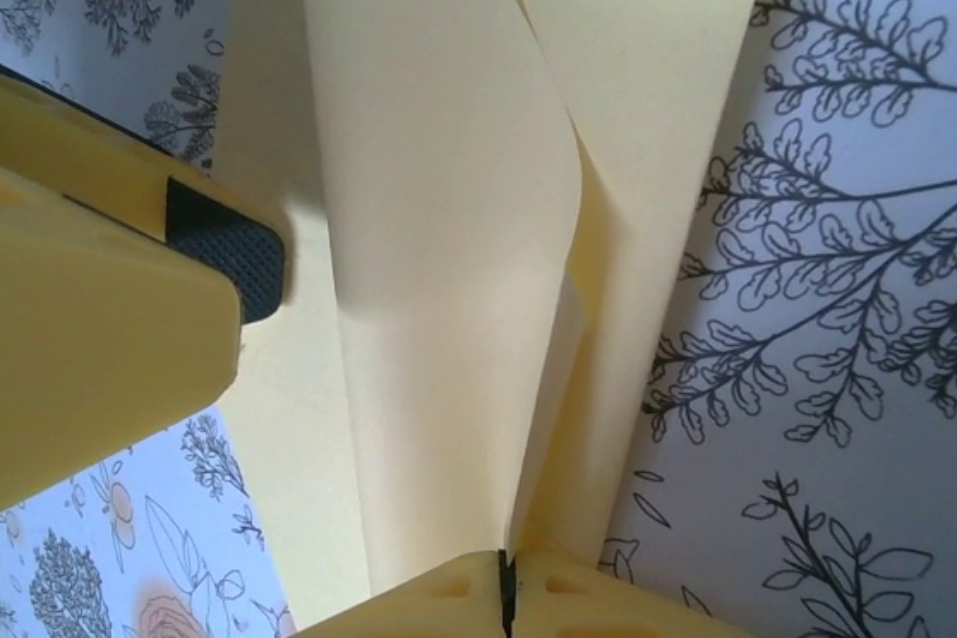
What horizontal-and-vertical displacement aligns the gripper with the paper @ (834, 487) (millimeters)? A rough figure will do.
About 35 millimeters right and 25 millimeters up.
